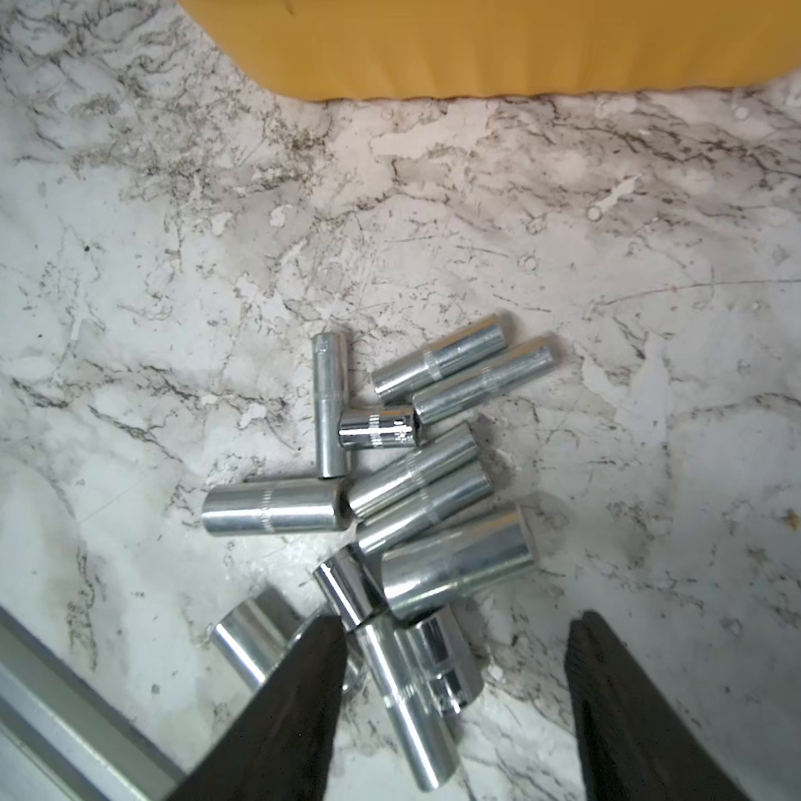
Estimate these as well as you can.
Is the shiny steel socket near (443, 357) out of reach for the gripper fingertips if they can only go 20 cm in a straight line?
Answer: Nope.
For the gripper to line itself up with the silver socket near (288, 504), does it need to move left or right?
Answer: left
The shiny steel socket near (443, 357) remains still. In the picture, must the silver socket near (288, 504) travel down or up to get to it?
Answer: up
Does 9 cm of forward motion overshoot the silver socket near (288, 504), in terms of where the gripper's fingertips end up?
Answer: Yep.
